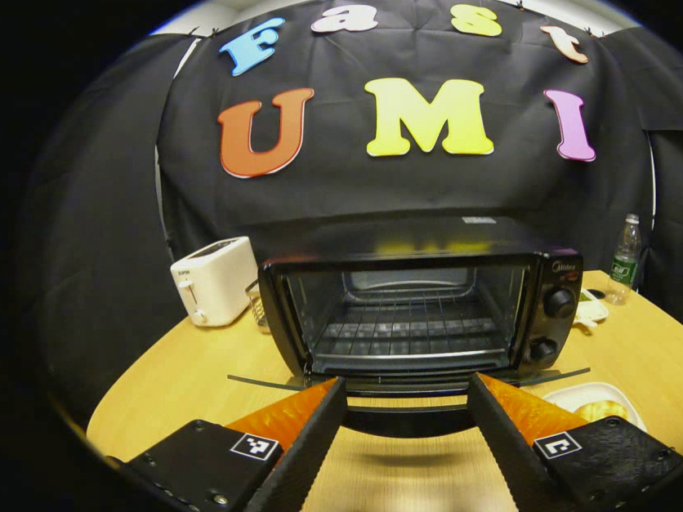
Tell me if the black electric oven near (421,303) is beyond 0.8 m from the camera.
No.
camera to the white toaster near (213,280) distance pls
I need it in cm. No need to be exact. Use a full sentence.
The z-distance from the camera to the white toaster near (213,280) is 47 cm.
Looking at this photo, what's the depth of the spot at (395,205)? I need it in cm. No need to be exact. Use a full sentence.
The range from the camera to the spot at (395,205) is 63 cm.
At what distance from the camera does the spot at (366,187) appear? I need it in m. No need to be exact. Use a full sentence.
Relative to the camera, the spot at (366,187) sits at a depth of 0.63 m.
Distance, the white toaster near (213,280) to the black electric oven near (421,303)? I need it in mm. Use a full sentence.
The distance from the white toaster near (213,280) to the black electric oven near (421,303) is 392 mm.
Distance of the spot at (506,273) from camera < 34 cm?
Yes.
